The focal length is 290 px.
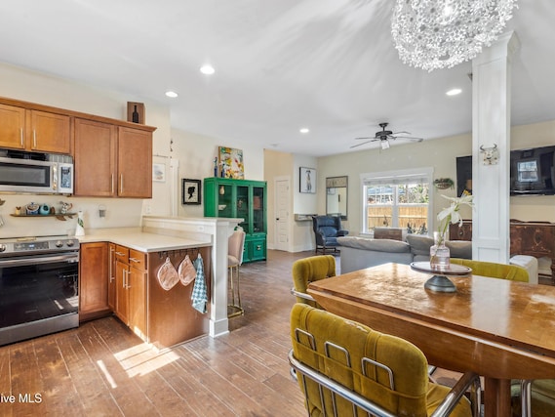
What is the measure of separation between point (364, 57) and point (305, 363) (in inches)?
114

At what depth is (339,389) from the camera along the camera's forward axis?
0.85m

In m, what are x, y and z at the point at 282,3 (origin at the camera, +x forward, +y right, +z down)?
(2.10, 0.03, -1.50)

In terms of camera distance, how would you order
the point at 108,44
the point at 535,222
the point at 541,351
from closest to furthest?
the point at 541,351 < the point at 108,44 < the point at 535,222

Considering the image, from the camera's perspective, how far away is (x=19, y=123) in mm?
2727

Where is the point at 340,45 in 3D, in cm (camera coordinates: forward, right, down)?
(267, 58, -150)

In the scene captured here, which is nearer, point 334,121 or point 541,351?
point 541,351

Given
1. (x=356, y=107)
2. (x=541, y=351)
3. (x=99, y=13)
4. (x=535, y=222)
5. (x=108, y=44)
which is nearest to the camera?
(x=541, y=351)

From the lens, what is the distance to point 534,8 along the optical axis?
2.22m

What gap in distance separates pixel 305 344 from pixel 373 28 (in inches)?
99.5

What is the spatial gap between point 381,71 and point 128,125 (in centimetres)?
302

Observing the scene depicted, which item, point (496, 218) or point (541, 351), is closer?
point (541, 351)

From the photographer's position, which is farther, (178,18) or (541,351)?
(178,18)

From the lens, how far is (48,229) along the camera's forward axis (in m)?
3.14

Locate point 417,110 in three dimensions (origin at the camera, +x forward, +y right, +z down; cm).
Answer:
(458, 218, -152)

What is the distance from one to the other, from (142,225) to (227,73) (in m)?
2.24

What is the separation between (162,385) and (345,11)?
3.03 metres

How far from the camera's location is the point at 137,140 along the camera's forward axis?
3530 millimetres

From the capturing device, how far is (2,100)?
2639 millimetres

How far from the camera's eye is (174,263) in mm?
2547

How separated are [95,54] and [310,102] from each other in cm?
266

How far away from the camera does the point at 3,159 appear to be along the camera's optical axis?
2.62 meters

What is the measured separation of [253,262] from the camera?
631cm
